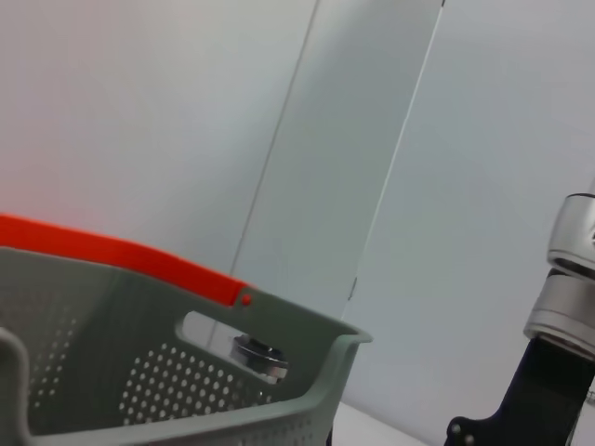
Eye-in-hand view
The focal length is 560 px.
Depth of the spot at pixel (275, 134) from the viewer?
0.680 metres
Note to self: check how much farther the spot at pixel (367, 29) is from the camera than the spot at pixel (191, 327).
0.161 metres
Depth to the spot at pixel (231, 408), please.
0.438 metres
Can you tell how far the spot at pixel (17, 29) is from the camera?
0.402 metres
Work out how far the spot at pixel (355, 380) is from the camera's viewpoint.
0.957 metres
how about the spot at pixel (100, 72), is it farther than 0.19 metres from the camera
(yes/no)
Yes
